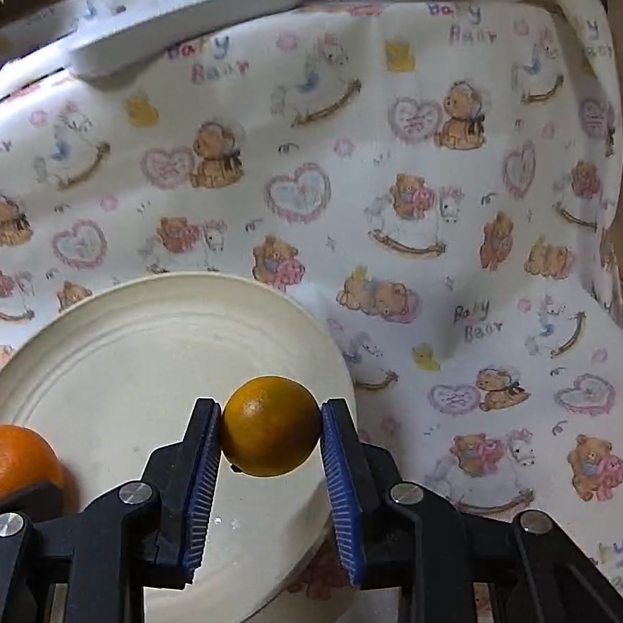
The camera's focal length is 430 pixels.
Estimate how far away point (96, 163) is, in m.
0.21
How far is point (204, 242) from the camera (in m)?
0.25
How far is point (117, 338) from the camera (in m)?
0.24
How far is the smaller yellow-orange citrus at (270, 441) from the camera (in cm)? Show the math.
True span: about 2.9 cm
Edges: (270, 375), (270, 477)
Span in pixels = 477 - 375 = 102 px
Distance from the camera = focal length * true span / span in pixels = 430 * 2.9 / 102 = 12.2 cm
